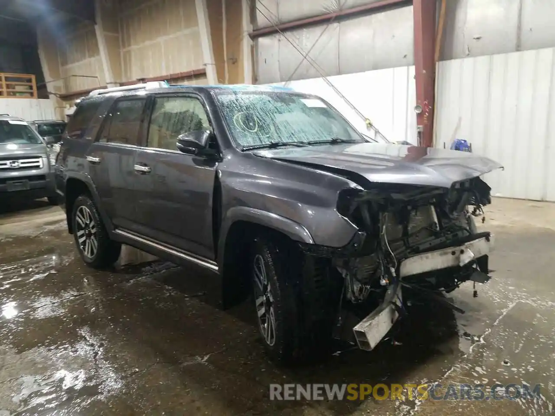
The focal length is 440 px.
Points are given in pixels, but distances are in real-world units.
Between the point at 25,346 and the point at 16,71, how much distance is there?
76.5 ft

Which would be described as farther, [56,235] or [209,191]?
[56,235]

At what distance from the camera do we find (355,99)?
29.7 ft

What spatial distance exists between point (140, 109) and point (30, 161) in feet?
17.8

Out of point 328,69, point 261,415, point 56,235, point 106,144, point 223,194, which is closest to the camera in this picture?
point 261,415

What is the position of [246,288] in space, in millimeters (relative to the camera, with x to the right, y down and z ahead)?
(-212, 552, 2992)

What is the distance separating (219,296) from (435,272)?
6.19 feet

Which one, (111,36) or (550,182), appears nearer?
(550,182)

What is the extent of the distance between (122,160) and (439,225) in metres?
2.58

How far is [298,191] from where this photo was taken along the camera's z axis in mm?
2328

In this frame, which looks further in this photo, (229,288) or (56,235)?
(56,235)

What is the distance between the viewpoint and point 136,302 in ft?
12.1

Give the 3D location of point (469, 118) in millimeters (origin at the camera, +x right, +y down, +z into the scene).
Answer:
(3343, -1552, 7637)

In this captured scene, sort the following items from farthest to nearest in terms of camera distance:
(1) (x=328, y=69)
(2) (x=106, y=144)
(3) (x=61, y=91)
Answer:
(3) (x=61, y=91), (1) (x=328, y=69), (2) (x=106, y=144)

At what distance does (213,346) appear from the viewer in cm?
290

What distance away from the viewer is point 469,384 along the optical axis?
2404 millimetres

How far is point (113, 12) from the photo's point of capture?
15219 mm

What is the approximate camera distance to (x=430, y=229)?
2715 millimetres

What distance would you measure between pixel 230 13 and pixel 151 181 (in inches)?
374

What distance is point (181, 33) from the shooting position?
515 inches

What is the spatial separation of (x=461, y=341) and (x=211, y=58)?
34.5ft

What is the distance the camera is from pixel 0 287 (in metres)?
4.15

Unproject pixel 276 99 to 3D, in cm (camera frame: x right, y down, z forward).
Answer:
(-1, -87, 351)
